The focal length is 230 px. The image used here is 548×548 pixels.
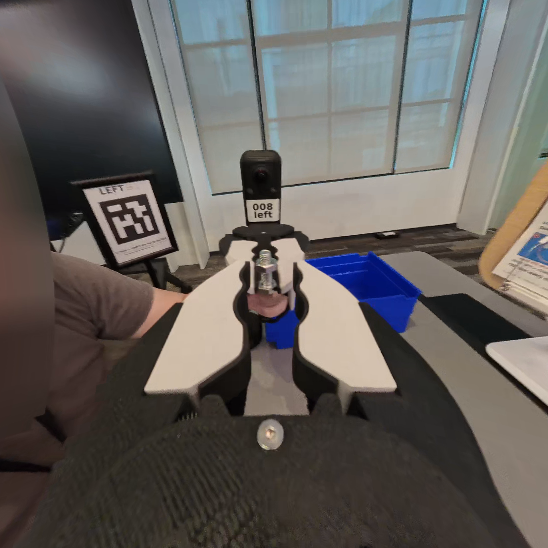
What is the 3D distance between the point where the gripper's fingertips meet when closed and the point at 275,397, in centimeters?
30.9

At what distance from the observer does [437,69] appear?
244.7 cm

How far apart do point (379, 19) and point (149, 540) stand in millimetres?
3521

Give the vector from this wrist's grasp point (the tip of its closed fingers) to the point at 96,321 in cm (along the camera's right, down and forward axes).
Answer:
(-28.6, 8.3, 22.6)

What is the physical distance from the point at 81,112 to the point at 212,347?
1.633 metres

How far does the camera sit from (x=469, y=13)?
7.437 ft

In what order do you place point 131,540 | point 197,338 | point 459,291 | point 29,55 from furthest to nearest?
1. point 29,55
2. point 459,291
3. point 197,338
4. point 131,540

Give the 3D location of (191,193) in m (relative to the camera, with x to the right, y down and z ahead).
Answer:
(-0.947, -0.924, 2.634)

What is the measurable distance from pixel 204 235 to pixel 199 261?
1.385 feet

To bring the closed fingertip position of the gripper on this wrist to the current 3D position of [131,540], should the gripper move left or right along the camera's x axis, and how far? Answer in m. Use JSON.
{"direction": "left", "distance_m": 0.022}

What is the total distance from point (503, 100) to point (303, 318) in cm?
369.2

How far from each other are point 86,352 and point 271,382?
294 millimetres

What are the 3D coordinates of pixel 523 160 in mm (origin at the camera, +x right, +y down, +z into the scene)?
(2726, -1234, 2508)

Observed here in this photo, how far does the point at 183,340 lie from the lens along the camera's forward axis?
0.254ft

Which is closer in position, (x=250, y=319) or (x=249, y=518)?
(x=249, y=518)

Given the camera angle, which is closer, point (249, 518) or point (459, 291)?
point (249, 518)

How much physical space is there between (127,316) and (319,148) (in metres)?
2.889

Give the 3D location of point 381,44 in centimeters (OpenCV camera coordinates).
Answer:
(109.2, -232.2, 233.1)

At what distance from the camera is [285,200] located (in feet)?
9.407

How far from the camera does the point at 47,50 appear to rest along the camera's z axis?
103.0cm

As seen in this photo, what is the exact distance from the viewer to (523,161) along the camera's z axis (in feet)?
8.249

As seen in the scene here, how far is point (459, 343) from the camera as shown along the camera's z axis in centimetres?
42.7

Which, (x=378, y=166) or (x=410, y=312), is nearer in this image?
(x=410, y=312)

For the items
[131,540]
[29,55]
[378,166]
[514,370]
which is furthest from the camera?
[378,166]

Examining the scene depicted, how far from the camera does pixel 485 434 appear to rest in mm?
297

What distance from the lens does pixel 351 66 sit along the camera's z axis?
94.10 inches

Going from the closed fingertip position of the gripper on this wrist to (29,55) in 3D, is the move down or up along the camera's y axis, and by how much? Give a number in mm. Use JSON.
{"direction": "up", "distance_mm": 972}
